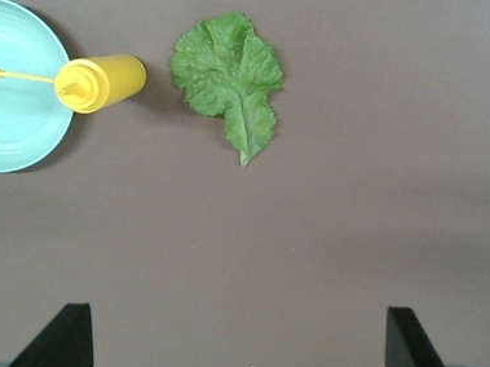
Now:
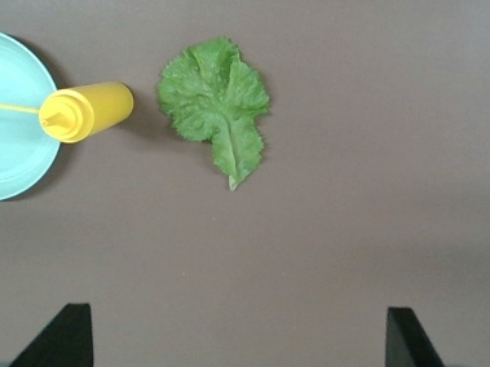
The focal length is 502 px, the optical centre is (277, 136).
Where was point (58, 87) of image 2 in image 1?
[71, 58]
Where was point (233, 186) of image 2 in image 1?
[244, 162]
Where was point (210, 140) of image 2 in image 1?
[222, 115]
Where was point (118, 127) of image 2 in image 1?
[131, 99]
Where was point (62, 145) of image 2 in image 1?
[75, 116]
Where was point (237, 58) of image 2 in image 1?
[251, 33]
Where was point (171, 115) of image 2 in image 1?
[183, 89]
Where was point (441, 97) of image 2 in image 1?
[455, 76]
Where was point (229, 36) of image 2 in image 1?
[243, 11]
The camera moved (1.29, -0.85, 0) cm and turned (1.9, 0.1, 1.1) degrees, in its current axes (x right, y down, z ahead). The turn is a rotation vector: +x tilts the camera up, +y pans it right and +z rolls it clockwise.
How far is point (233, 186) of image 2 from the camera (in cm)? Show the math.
Same point in image 1: (244, 162)
Lens distortion: small
Without the rotation = (244, 162) rotated by (-1.9, -0.1, -1.1) degrees = (244, 179)
Shift in x = 244 - 233 = 11 px
Pixels from centre = 244 - 277 = -33 px
Depth = (focal length · move right - pixels from centre · move ahead) / shift = (502 · 1.29 - (-33) · 0) / 11 = (647.58 - 0) / 11 = 647.58 / 11 = 58.9 cm
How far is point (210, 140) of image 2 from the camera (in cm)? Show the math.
Same point in image 1: (222, 115)
Lens distortion: small
Without the rotation = (222, 115) rotated by (-1.9, -0.1, -1.1) degrees = (221, 133)
Shift in x = 221 - 210 = 11 px
Pixels from centre = 221 - 277 = -56 px
Depth = (focal length · move right - pixels from centre · move ahead) / shift = (502 · 1.29 - (-56) · 0) / 11 = (647.58 - 0) / 11 = 647.58 / 11 = 58.9 cm
